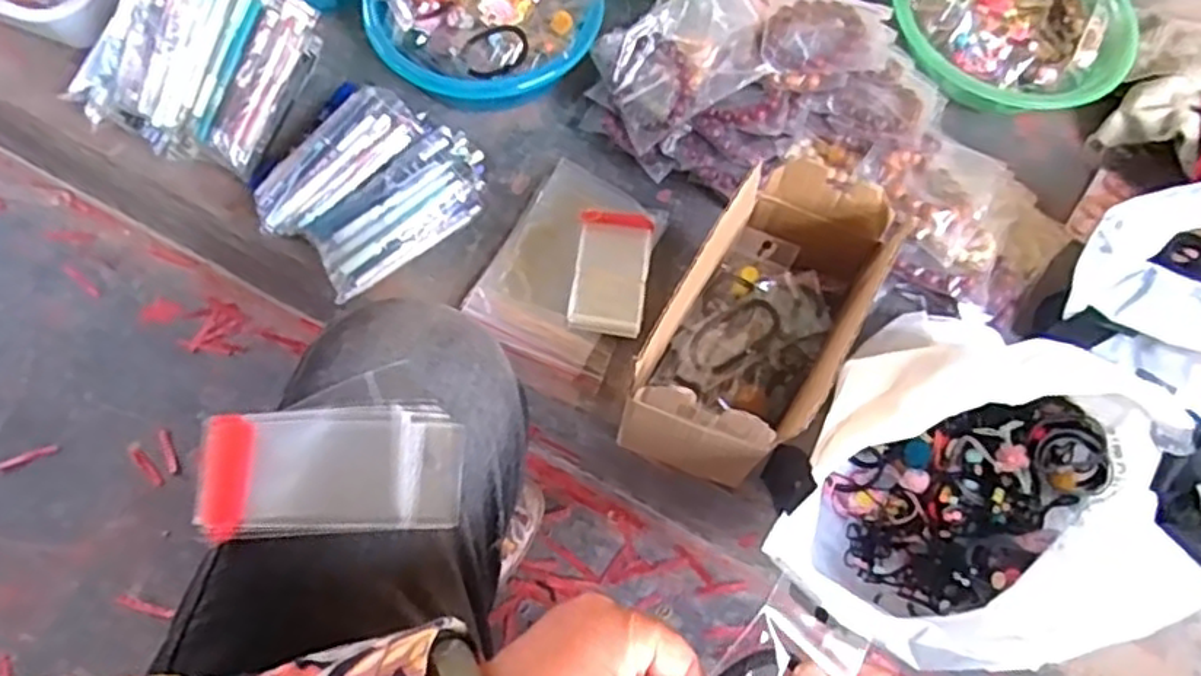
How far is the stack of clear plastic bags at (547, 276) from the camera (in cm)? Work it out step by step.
Edges: (646, 209), (528, 384)
Physical span ≈ 19.2 cm
Span in pixels = √((646 - 528)² + (384 - 209)²) = 211 px
Focal length ≈ 810 px
Distance = focal length · physical span / span in pixels = 810 · 19.2 / 211 = 73.7 cm
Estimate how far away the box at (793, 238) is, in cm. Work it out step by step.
Edges: (828, 169), (678, 469)
Physical span ≈ 25.5 cm
Span in pixels = √((828 - 678)² + (469 - 169)²) = 335 px
Distance = focal length · physical span / span in pixels = 810 · 25.5 / 335 = 61.7 cm
